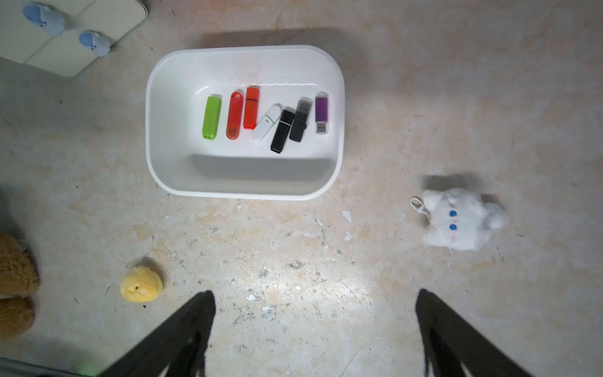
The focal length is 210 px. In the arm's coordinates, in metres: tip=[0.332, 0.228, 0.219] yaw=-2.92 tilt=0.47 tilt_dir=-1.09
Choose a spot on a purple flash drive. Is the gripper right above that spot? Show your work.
Purple flash drive: pixel (321, 111)
Where the gripper would land: (326, 222)
Error right in the picture ≈ -0.006 m
Error up in the picture ≈ 0.144 m
Picture right, in the arm's axes = (cos(yaw), sin(yaw)) = (cos(-2.92), sin(-2.92)) = (-0.976, -0.220)
Picture up, in the arm's axes = (-sin(yaw), cos(yaw)) = (0.220, -0.976)
Move = error right × picture right + error up × picture up = -0.006 × (-0.976, -0.220) + 0.144 × (0.220, -0.976) = (0.038, -0.139) m
New position = tip + move = (0.332, 0.228) + (0.038, -0.139) = (0.370, 0.089) m
Distance to move = √(0.038² + (-0.139)²) = 0.144 m
Lined up (within 0.02 m)? 0.144 ≥ 0.02, so no
